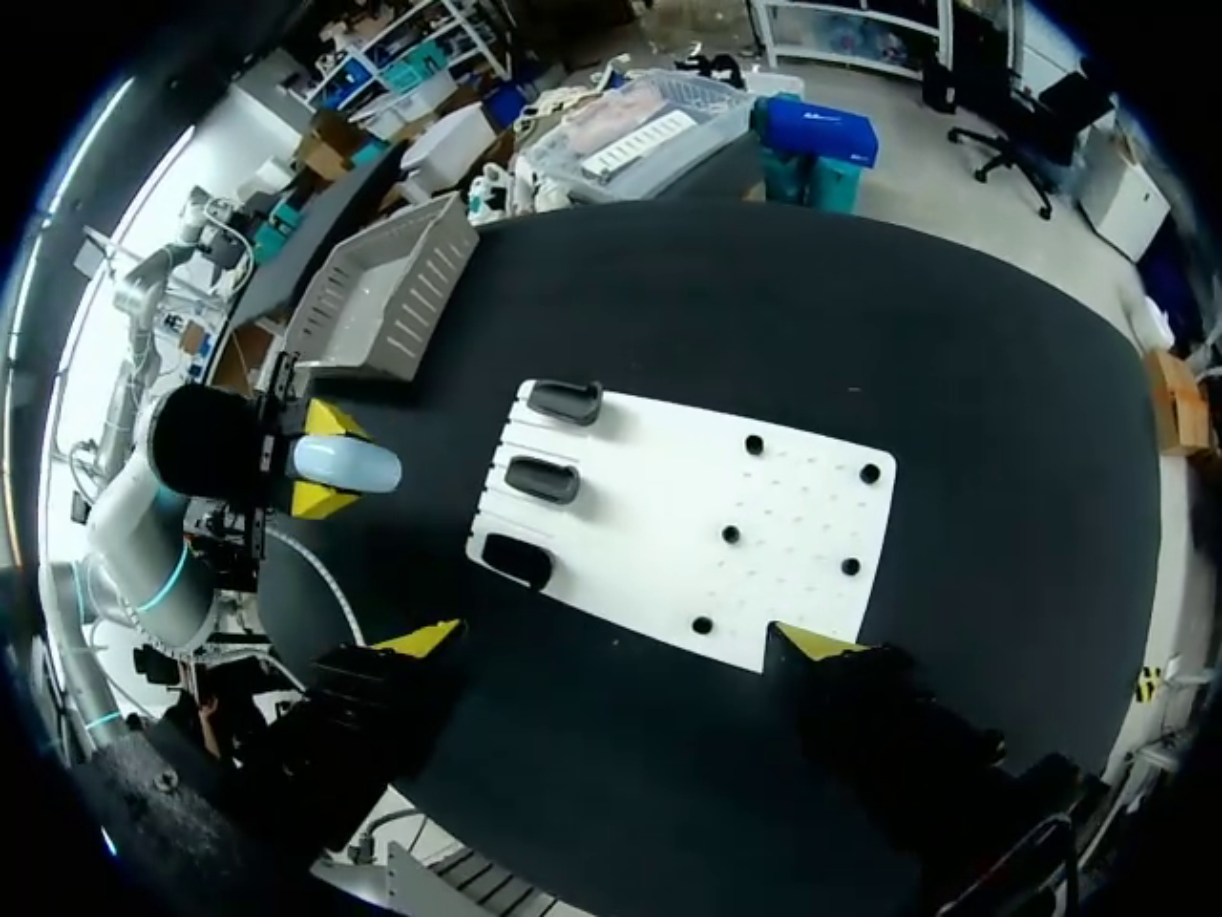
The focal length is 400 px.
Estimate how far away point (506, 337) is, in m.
0.37
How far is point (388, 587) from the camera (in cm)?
35.4
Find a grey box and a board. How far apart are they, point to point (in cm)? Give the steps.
Grey box: pixel (384, 287), depth ~ 49.9 cm
Board: pixel (802, 545), depth ~ 23.3 cm
Offset across the image ~ 59.0 cm
Depth offset = 49.9 - 23.3 = 26.6 cm
Straight-line distance = sqrt(offset across the image**2 + depth offset**2) = sqrt(59.0**2 + 26.6**2) = 64.7 cm
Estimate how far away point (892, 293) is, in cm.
25.1
